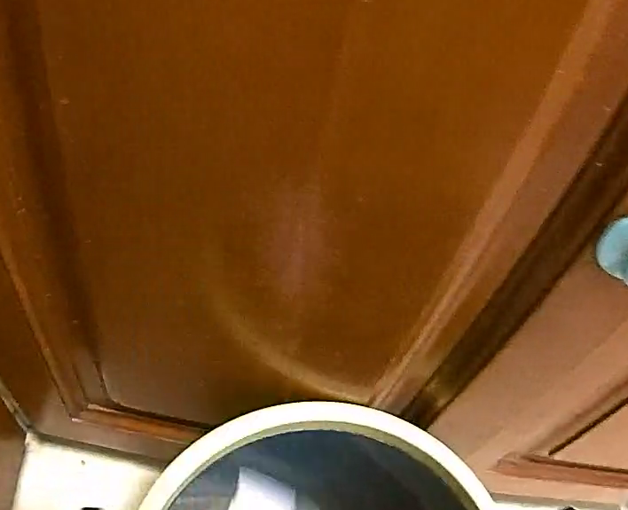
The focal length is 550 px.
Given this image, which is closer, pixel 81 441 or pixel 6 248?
pixel 6 248

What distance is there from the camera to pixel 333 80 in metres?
0.174

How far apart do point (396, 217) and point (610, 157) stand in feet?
0.293

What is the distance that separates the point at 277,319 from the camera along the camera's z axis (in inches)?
11.00

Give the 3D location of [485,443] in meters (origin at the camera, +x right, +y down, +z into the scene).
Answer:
(0.137, 0.139, 0.393)

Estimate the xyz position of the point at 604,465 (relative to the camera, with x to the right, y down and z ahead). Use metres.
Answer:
(0.278, 0.175, 0.433)

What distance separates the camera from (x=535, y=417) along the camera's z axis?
0.354 meters

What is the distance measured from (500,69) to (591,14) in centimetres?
3.7

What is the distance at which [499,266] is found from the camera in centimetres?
23.4

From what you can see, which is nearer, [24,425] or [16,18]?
[16,18]

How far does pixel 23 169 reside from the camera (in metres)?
0.208

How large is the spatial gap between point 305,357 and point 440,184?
14.3 cm

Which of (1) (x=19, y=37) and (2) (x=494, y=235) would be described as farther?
(2) (x=494, y=235)

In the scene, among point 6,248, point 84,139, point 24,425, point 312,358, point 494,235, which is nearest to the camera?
point 84,139

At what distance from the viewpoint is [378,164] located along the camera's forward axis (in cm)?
20.0

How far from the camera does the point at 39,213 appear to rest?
22.8 cm

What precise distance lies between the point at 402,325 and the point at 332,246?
0.066 m

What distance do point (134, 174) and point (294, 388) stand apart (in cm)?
18.2

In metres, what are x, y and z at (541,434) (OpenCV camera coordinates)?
(0.180, 0.128, 0.384)

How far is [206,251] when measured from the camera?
0.243m

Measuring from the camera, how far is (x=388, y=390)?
0.326 m

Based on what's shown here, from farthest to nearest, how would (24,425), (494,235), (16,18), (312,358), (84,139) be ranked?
(24,425)
(312,358)
(494,235)
(84,139)
(16,18)

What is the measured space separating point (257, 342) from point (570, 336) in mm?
167
